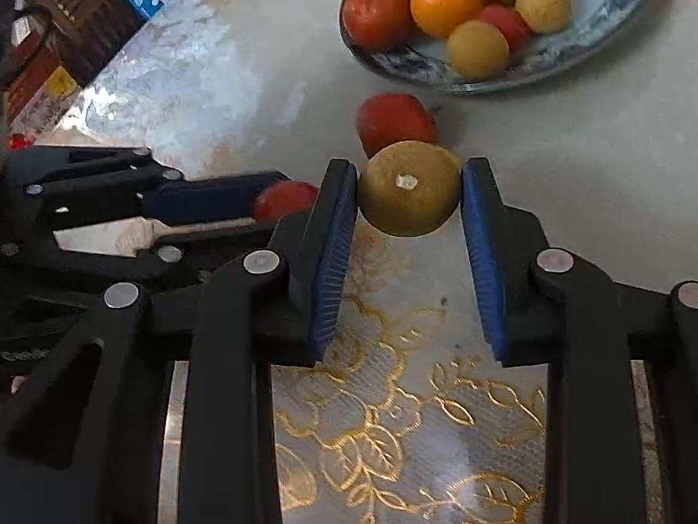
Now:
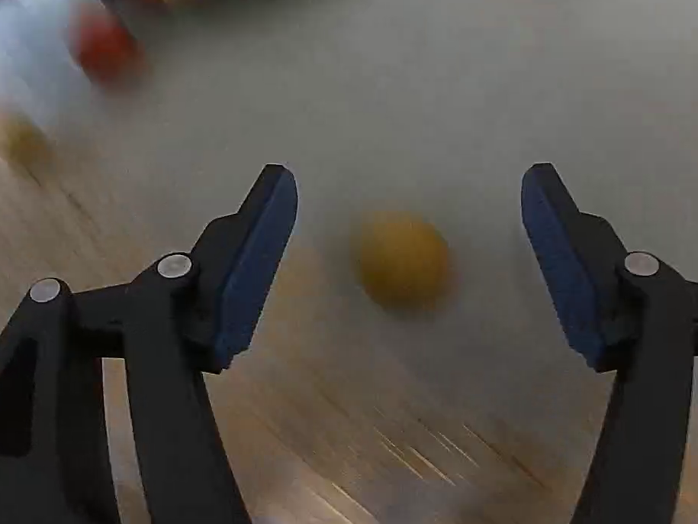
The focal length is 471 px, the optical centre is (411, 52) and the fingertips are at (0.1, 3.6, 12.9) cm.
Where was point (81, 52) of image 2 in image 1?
[371, 130]
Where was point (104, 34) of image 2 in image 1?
[400, 112]
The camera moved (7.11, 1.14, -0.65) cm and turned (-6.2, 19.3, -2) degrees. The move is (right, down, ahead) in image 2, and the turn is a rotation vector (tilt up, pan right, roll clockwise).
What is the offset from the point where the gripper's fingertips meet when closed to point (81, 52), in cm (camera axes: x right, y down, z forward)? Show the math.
In image 1: (371, 130)
Lens distortion: too large to triangulate
Estimated depth ≈ 17.0 cm
Right of the camera ≈ -14.6 cm
Down from the camera ≈ 0.0 cm
Offset = (right, down, depth) - fingertips = (-14.6, 0.0, 17.0) - (0.1, 3.6, 12.9) = (-14.7, -3.6, 4.1) cm
Between the fingers? no
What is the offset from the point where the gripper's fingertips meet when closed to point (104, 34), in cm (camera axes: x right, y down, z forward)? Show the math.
In image 1: (400, 112)
Lens distortion: too large to triangulate
Estimated depth ≈ 17.5 cm
Right of the camera ≈ -13.6 cm
Down from the camera ≈ -0.8 cm
Offset = (right, down, depth) - fingertips = (-13.6, -0.8, 17.5) - (0.1, 3.6, 12.9) = (-13.7, -4.4, 4.6) cm
Between the fingers? no
